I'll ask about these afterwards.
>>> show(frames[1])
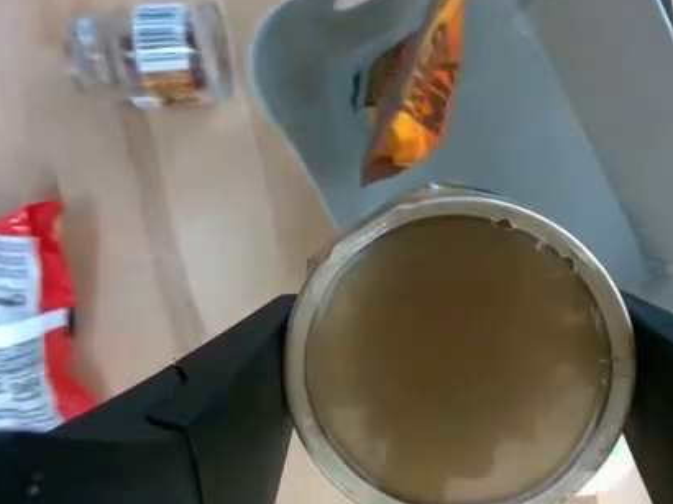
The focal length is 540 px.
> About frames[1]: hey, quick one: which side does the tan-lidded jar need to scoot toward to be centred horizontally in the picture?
Left
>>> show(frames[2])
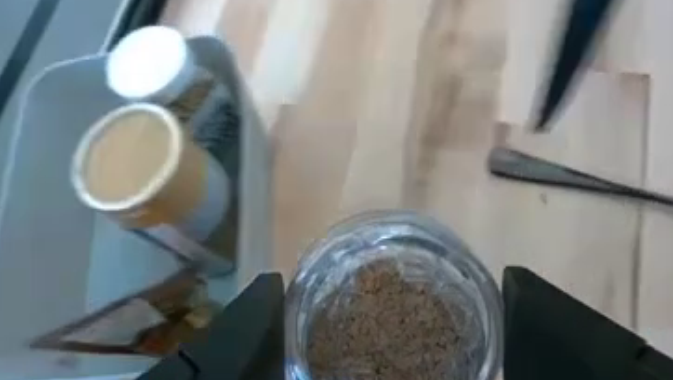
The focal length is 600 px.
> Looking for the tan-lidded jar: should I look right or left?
Left
